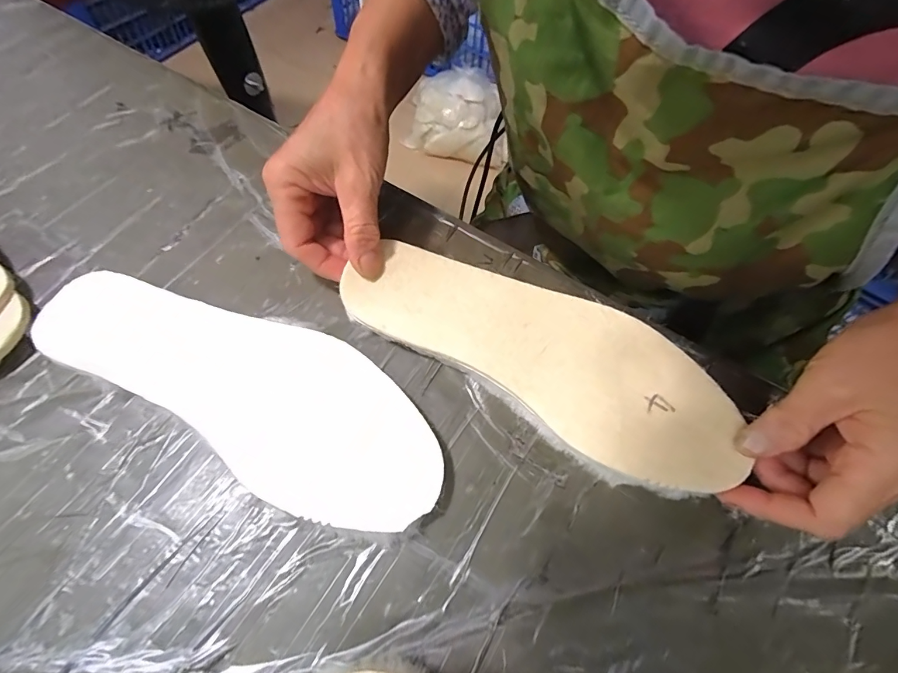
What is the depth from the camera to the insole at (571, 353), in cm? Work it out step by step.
Edges: (383, 243), (752, 471)
True size across the view ≈ 26.7 cm
Size in pixels = sqrt((752 - 383)^2 + (471 - 243)^2) = 434 px
Focal length ≈ 420 px
Distance = focal length * true size / size in pixels = 420 * 26.7 / 434 = 25.8 cm
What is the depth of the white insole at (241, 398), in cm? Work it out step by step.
Edges: (80, 276), (433, 510)
True size across the view ≈ 24.2 cm
Size in pixels = sqrt((433 - 80)^2 + (510 - 276)^2) = 424 px
Distance = focal length * true size / size in pixels = 420 * 24.2 / 424 = 24.0 cm
